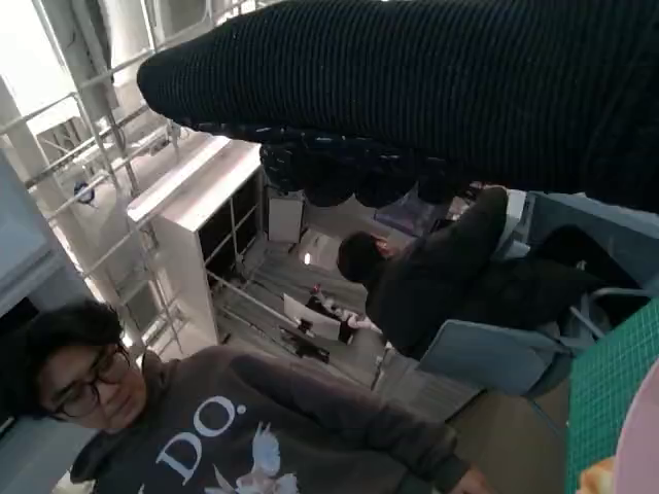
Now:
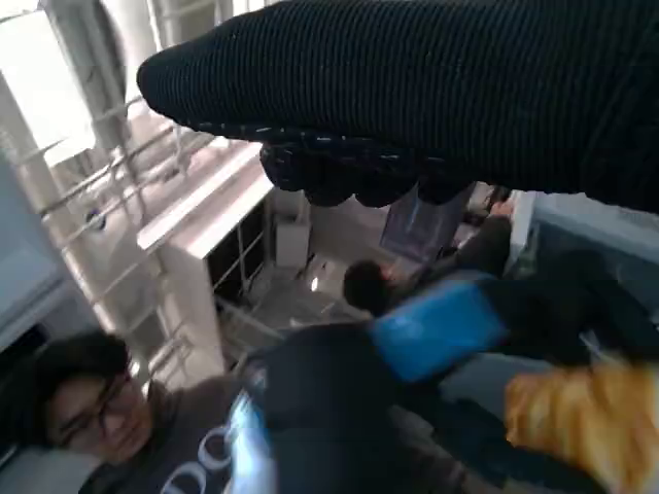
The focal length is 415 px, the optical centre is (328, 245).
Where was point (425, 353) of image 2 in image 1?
moved
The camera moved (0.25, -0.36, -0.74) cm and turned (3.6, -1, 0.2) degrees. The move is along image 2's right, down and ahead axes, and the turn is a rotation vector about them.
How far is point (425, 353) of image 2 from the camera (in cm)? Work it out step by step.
Match in image 1: it moved, so can't triangulate
Depth by eye ≈ 16.0 cm
